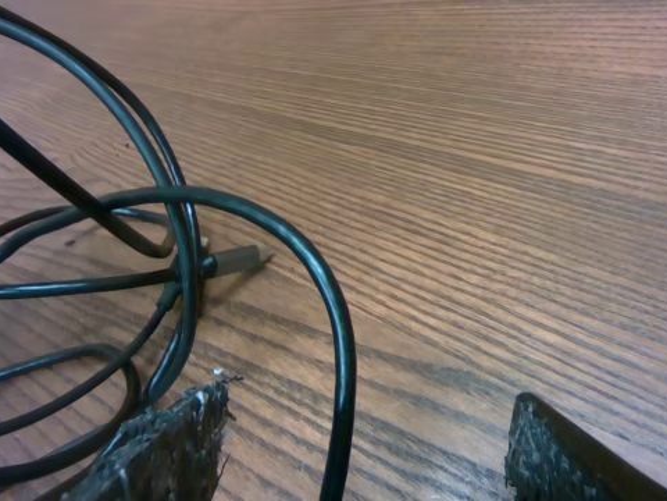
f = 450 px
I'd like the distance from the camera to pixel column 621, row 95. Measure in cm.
20 cm
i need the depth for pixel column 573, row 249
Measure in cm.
16 cm
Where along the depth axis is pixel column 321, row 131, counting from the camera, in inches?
10 in
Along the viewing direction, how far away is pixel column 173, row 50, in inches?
16 in
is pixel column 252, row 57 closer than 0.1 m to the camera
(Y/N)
N
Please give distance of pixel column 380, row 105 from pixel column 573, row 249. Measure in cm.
14 cm
